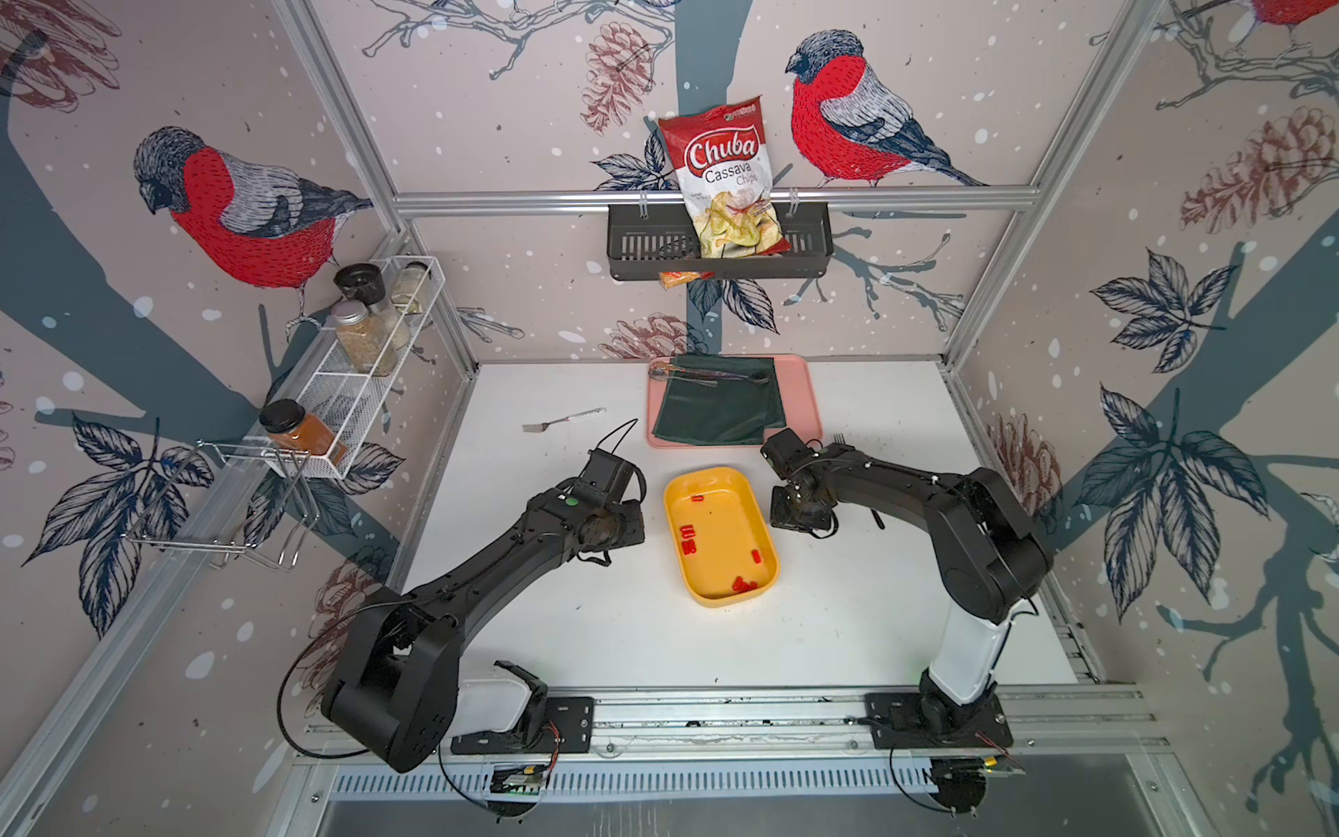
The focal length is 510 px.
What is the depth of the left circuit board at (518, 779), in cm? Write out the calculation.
Actual size ≈ 8.5 cm
Opposite edges: (489, 779), (547, 779)
Size in the image = 547 − 489 = 58 px
Distance from the camera = focal length × actual size / size in the image = 510 × 8.5 / 58 = 74.7 cm
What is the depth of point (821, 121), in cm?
88.3
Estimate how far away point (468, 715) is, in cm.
53.3
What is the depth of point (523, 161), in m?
0.92
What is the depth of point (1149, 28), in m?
0.73
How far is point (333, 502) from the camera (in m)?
0.82
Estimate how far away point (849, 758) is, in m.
0.73
